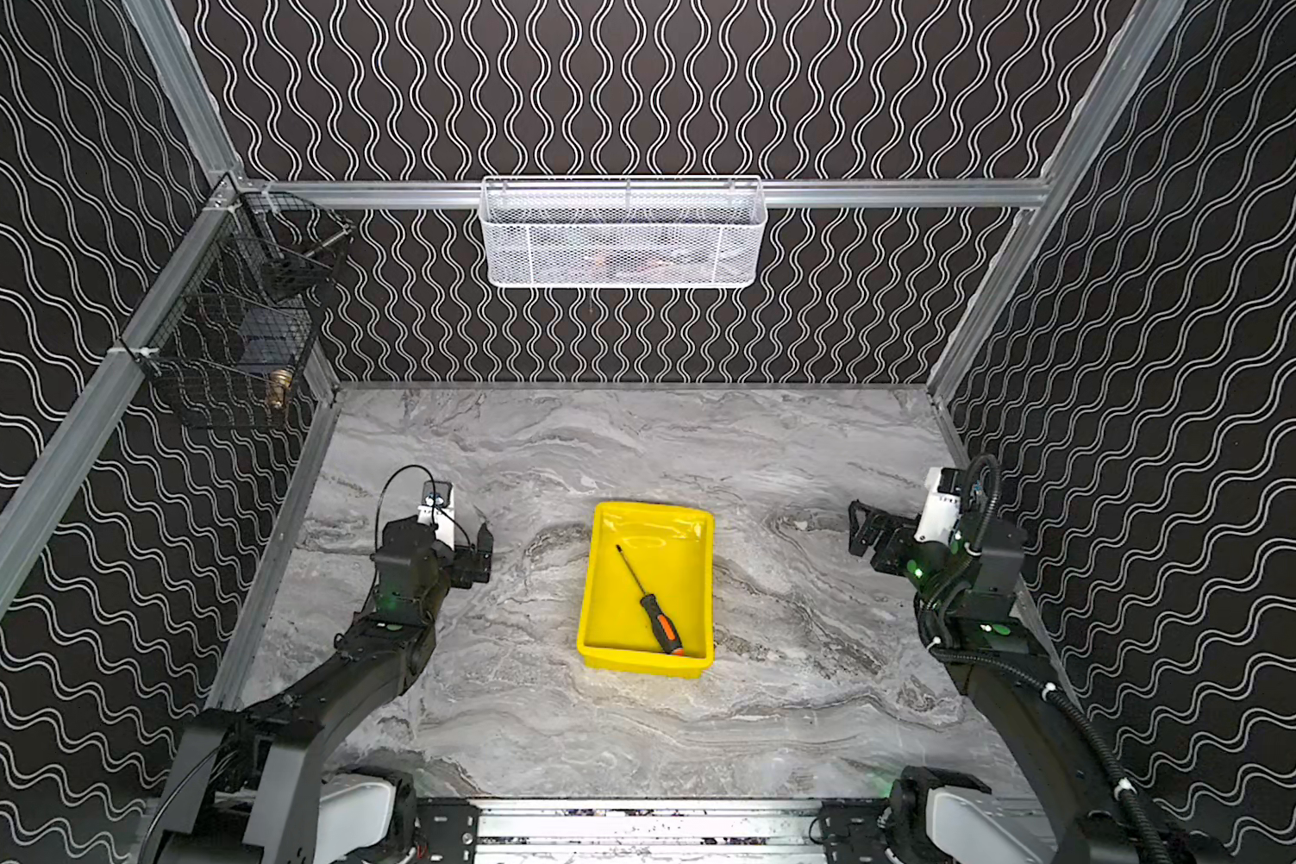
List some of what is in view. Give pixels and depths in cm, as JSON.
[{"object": "orange black handled screwdriver", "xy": [666, 629], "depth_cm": 89.3}, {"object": "black wire basket", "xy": [231, 347], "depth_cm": 95.4}, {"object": "yellow plastic bin", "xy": [671, 551], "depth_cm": 100.7}, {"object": "white wire mesh basket", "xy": [647, 233], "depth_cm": 61.5}]
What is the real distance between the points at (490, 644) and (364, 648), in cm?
31.2
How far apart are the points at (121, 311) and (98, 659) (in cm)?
38.9
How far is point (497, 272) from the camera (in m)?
0.93
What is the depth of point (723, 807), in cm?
79.5
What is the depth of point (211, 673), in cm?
92.6
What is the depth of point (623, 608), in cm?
93.6
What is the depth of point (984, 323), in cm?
111.6
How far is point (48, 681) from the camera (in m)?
0.64
